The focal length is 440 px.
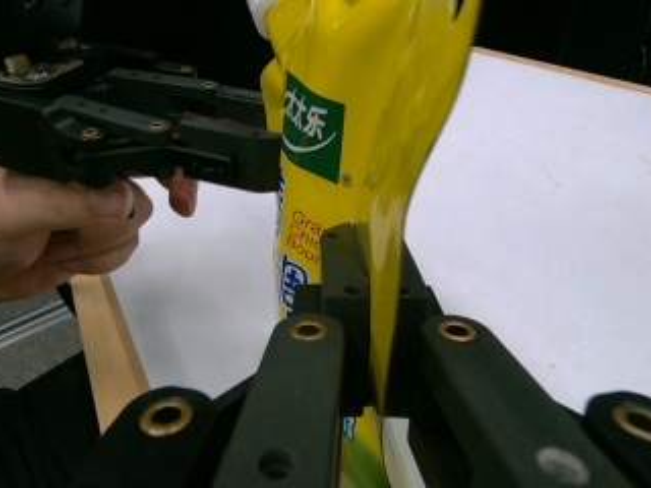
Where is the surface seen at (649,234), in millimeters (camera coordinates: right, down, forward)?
(207, -6, 284)

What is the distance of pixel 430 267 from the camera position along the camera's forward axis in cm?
29.1

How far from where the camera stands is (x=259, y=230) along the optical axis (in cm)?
35.0

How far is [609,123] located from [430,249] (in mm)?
231

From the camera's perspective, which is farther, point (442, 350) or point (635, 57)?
point (635, 57)

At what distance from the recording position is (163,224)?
376 mm

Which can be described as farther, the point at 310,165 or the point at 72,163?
the point at 72,163

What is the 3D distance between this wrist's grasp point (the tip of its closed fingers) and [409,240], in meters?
0.209

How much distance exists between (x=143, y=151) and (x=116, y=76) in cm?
6.2

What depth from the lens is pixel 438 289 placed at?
27.6cm

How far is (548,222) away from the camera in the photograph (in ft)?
1.006

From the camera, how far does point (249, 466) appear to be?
0.153ft

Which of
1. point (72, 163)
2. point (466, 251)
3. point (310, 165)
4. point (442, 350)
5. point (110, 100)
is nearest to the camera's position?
point (442, 350)

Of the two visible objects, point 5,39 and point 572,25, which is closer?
point 5,39

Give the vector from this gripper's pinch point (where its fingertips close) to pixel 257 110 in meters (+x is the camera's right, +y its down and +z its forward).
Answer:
(-0.036, -0.063, 0.076)

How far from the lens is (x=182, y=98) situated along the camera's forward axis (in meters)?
0.196

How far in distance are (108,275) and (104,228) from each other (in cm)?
14.8

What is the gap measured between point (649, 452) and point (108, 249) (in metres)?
0.225

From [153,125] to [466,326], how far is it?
13.4cm

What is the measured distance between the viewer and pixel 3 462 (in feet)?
1.049

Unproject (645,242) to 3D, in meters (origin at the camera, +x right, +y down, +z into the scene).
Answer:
(0.201, -0.001, 0.279)

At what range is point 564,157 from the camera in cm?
36.3

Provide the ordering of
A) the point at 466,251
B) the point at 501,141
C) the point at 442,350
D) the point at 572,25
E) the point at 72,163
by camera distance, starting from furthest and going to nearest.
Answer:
the point at 572,25, the point at 501,141, the point at 466,251, the point at 72,163, the point at 442,350

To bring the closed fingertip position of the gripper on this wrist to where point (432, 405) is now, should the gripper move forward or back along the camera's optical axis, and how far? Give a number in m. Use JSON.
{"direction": "back", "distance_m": 0.038}

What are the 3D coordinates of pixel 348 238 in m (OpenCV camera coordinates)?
(0.006, -0.001, 0.105)

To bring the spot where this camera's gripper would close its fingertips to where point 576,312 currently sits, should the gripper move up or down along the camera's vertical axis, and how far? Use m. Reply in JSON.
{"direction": "down", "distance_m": 0.032}

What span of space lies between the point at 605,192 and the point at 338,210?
0.284 m
